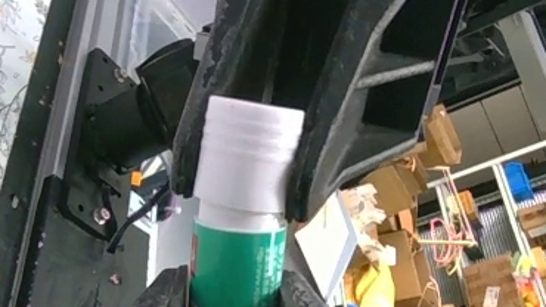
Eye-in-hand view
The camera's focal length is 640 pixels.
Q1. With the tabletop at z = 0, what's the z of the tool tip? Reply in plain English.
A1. The drop is 262 millimeters.

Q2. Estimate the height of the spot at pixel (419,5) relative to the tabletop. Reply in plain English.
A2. Its height is 320 millimeters.

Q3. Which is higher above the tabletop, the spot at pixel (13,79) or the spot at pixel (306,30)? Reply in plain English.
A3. It's the spot at pixel (306,30).

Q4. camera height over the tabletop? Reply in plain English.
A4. The camera is at 334 millimeters.

